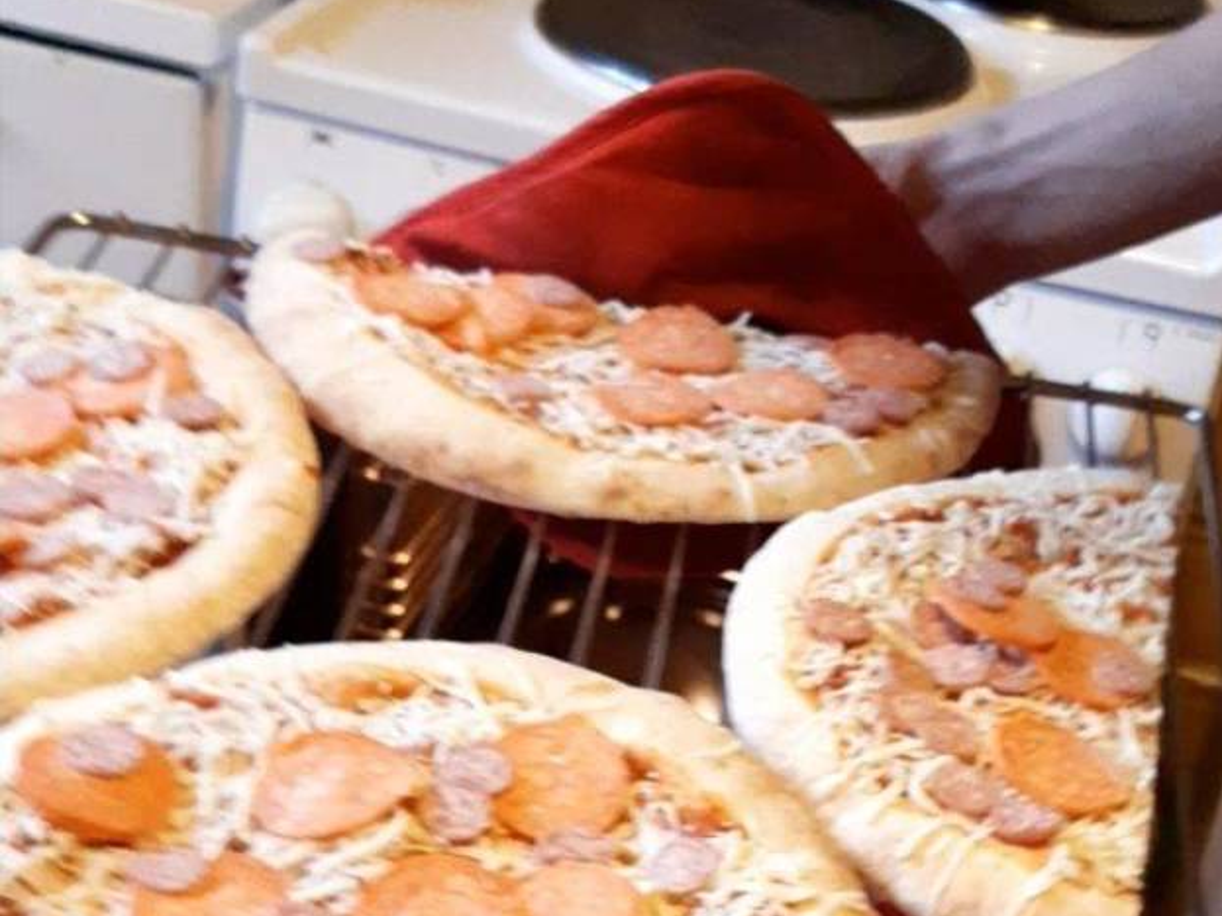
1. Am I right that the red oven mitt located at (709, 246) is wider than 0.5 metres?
no
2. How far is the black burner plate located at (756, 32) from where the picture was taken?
I'd say 1.244 metres.
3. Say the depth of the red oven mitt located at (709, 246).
I'd estimate 1.064 metres.
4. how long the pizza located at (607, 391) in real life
close to 0.262 metres
